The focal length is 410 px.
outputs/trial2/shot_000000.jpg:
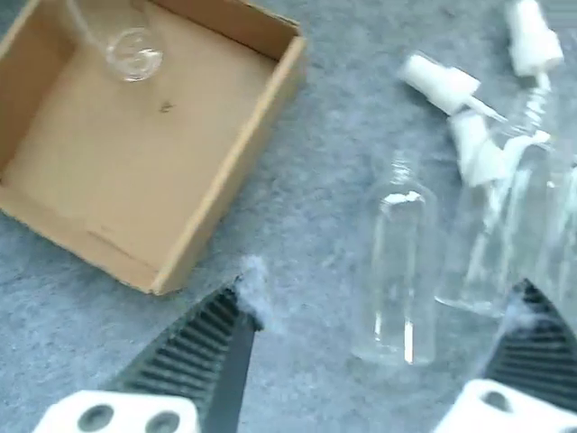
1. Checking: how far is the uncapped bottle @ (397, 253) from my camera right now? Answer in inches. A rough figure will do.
9 inches
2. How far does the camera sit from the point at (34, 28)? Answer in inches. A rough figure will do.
9 inches
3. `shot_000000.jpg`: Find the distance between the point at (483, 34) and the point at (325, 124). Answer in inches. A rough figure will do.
4 inches
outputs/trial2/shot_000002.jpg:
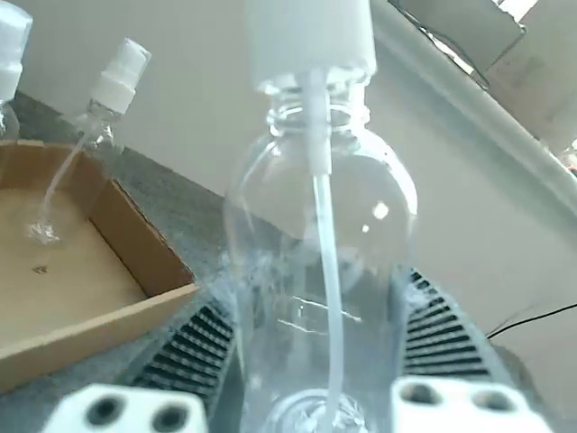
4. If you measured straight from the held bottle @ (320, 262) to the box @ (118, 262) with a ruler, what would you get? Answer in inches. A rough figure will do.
11 inches
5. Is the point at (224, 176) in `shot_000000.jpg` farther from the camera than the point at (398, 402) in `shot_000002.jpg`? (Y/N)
Y
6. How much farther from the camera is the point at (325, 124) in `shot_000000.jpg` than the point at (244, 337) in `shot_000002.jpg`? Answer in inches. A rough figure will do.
6 inches
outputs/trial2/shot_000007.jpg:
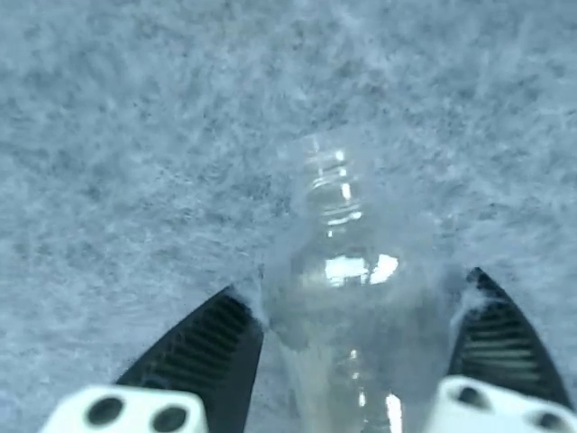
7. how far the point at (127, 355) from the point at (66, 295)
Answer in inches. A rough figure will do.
1 inch
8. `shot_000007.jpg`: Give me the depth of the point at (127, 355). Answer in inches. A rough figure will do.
5 inches
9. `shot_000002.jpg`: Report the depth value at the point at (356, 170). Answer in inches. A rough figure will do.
4 inches
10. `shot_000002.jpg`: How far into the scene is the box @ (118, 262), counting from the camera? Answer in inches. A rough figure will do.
13 inches
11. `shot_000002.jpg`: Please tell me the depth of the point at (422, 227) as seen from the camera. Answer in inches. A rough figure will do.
21 inches
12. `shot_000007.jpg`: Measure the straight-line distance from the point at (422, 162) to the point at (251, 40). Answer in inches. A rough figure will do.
2 inches
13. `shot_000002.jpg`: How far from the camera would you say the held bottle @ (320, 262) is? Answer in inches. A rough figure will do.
4 inches
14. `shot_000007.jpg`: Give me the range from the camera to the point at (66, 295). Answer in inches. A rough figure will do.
5 inches
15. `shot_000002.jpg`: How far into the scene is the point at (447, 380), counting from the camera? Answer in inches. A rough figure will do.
3 inches
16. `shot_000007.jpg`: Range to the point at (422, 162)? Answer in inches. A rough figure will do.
4 inches
